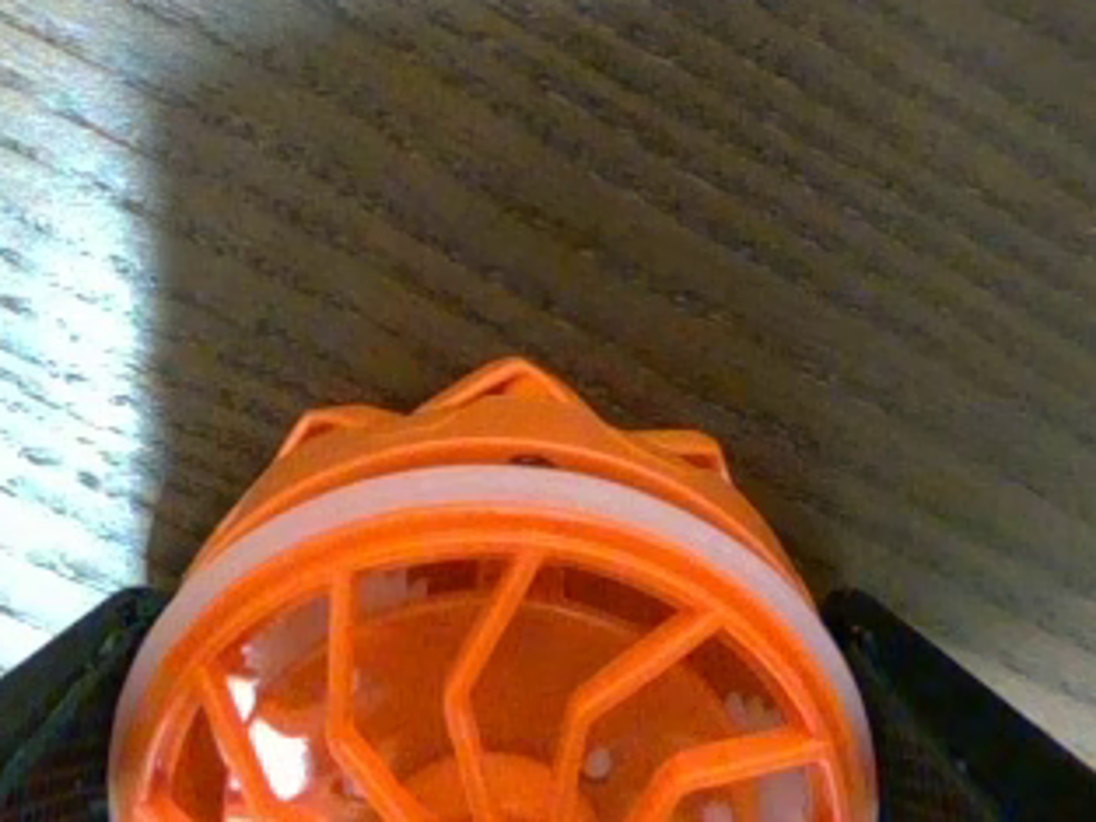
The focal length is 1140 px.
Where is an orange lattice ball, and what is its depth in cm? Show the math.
Location: (495, 620)
Edge pixels: (159, 620), (821, 620)
Size in the image = 821 - 159 = 662 px
Physical size ≈ 4.4 cm
Distance = focal length * physical size / size in the image = 1140 * 4.4 / 662 = 7.6 cm
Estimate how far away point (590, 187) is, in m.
0.09
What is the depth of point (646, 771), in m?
0.07
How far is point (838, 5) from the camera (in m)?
0.08
